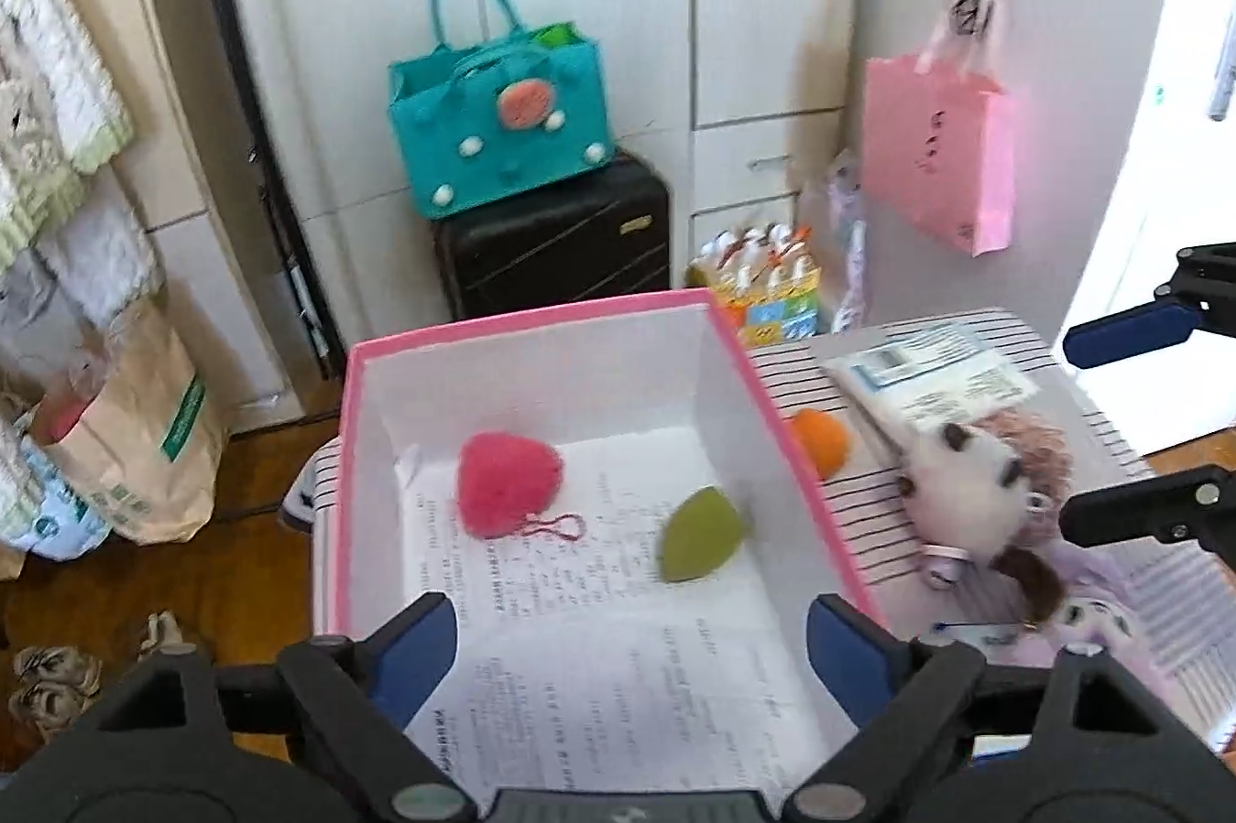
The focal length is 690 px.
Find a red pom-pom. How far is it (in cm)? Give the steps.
Location: (507, 473)
Edges: (457, 485), (559, 485)
Apparent span = 559 - 457 = 102 px
Actual span ~ 5.9 cm
Depth = focal length * actual span / apparent span = 690 * 5.9 / 102 = 39.9 cm
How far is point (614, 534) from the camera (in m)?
0.40
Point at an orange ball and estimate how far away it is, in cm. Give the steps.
Location: (822, 432)
Edges: (809, 409), (841, 467)
Apparent span = sqrt((841 - 809)**2 + (467 - 409)**2) = 66 px
Actual span ~ 4.1 cm
Depth = focal length * actual span / apparent span = 690 * 4.1 / 66 = 42.9 cm
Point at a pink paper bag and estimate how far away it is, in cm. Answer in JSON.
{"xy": [934, 131], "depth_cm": 91.8}
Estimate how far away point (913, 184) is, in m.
1.01
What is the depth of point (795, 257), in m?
1.32
